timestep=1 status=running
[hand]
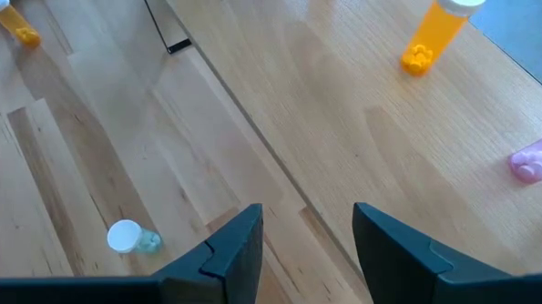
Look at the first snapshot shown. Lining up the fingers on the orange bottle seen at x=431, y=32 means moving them 83 millimetres to the right and 69 millimetres up.
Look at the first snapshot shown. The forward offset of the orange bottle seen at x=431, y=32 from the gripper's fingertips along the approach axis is 108 millimetres.
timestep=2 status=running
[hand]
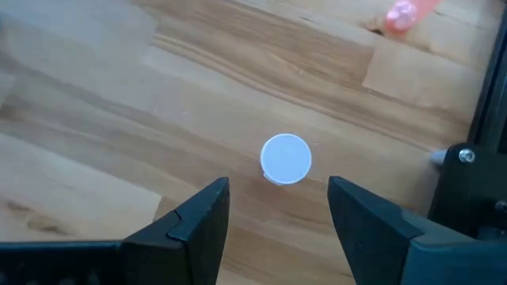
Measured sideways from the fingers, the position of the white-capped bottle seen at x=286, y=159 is 3 millimetres to the right.
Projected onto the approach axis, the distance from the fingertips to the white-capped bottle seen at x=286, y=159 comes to 22 millimetres.
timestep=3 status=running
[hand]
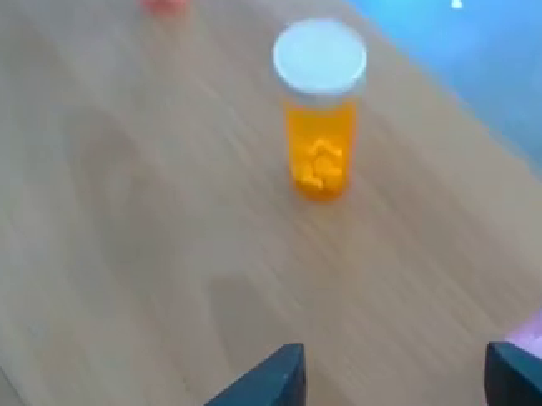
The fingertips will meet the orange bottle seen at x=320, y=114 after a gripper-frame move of 20 millimetres to the left, 44 millimetres up and 64 millimetres forward.
